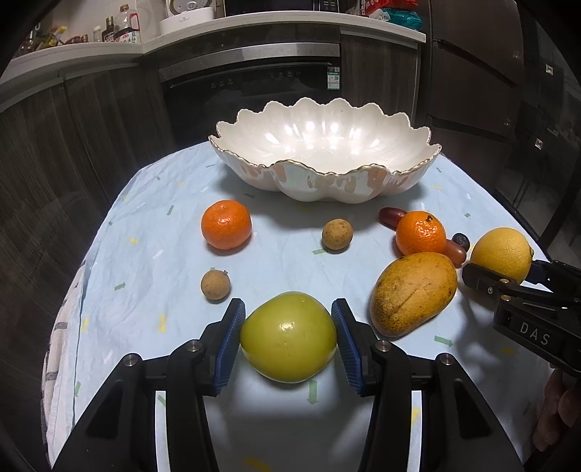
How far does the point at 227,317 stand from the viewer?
0.10 metres

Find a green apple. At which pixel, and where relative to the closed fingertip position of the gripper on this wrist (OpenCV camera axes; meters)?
(288,337), offset (0.001, 0.003, -0.043)

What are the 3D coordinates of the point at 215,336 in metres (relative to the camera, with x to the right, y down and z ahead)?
(-0.030, 0.037, 0.082)

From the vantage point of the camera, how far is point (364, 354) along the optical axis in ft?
0.23

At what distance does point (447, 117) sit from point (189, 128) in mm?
970

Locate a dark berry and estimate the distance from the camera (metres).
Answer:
(461, 240), 0.167 metres

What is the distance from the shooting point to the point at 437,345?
117 millimetres

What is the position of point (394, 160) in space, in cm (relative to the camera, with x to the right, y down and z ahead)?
(15.0, -12.1, 27.2)

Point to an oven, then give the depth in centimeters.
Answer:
[254, 90], 58.6 centimeters

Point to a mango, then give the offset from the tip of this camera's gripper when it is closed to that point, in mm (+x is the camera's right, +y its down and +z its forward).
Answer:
(414, 292), offset (78, -6, -11)

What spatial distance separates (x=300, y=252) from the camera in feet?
0.62

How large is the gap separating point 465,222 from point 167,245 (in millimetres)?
327

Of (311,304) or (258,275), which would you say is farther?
(258,275)

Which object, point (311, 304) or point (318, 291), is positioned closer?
point (311, 304)

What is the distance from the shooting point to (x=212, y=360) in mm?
69

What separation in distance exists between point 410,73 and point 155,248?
0.96m

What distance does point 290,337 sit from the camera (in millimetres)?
87

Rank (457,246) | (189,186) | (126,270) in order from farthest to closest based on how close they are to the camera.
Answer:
(189,186) → (126,270) → (457,246)

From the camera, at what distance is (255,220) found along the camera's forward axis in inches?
8.71

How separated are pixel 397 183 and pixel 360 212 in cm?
5.2

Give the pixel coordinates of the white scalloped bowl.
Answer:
(326, 170)

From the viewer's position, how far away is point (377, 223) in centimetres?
20.8
